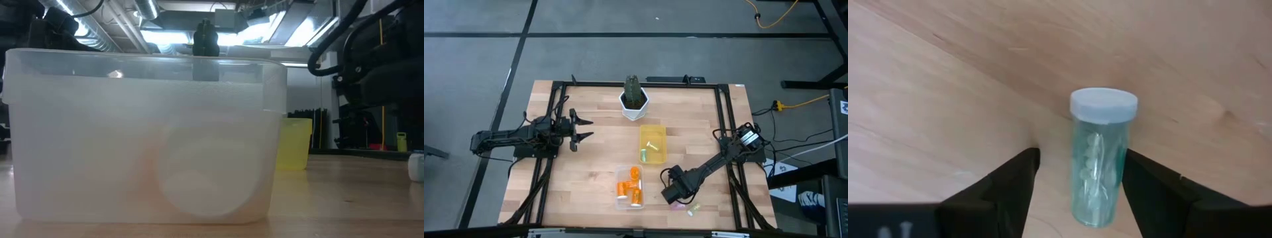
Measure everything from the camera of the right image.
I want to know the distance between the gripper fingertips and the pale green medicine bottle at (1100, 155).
14 mm
